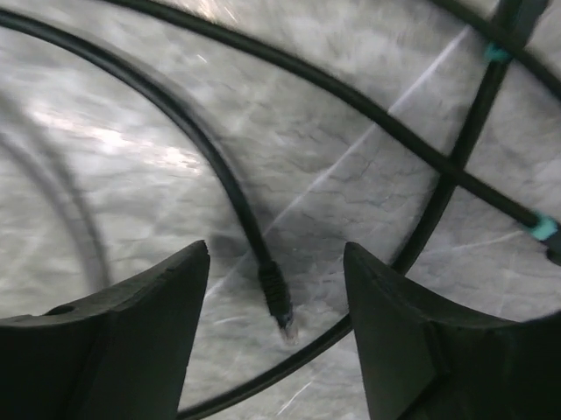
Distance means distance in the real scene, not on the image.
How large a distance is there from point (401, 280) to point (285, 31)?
96mm

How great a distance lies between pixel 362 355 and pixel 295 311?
58mm

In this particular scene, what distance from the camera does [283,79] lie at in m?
0.13

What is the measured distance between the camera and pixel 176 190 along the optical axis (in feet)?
0.48

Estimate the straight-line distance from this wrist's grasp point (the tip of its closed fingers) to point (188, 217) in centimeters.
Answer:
4.1

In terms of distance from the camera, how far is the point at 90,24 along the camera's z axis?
12.5 cm

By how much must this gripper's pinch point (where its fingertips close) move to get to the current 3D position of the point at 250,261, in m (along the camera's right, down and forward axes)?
(-0.012, 0.006, 0.011)

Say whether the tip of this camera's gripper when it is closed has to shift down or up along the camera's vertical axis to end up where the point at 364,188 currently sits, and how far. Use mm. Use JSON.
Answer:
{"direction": "up", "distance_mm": 27}

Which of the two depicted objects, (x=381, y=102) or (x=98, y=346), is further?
(x=381, y=102)

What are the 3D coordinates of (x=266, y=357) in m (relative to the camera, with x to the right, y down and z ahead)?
(-0.011, 0.079, 0.181)

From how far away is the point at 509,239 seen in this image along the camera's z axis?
0.16 m

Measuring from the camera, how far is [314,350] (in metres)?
0.17

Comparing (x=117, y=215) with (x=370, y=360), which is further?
(x=117, y=215)

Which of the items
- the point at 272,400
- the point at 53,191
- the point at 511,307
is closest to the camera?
the point at 53,191

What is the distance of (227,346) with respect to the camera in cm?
17.8

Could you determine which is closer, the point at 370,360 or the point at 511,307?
the point at 370,360

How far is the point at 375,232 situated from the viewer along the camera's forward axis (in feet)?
0.51

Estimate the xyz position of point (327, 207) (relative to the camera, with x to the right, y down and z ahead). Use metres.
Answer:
(0.018, 0.000, 0.150)

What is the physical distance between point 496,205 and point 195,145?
5.02 inches

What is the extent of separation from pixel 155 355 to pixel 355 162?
101 millimetres

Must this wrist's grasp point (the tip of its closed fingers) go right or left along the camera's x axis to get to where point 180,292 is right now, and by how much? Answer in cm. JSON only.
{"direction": "left", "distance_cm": 3.0}

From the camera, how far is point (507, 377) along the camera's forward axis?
4.4 cm

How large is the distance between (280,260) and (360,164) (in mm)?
57

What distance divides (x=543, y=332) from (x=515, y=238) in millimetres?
139

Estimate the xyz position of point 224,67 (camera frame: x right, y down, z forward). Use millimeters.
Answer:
(-24, -53, 130)

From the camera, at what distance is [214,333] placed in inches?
6.90

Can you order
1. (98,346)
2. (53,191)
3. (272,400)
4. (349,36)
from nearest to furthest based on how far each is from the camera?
(98,346), (349,36), (53,191), (272,400)
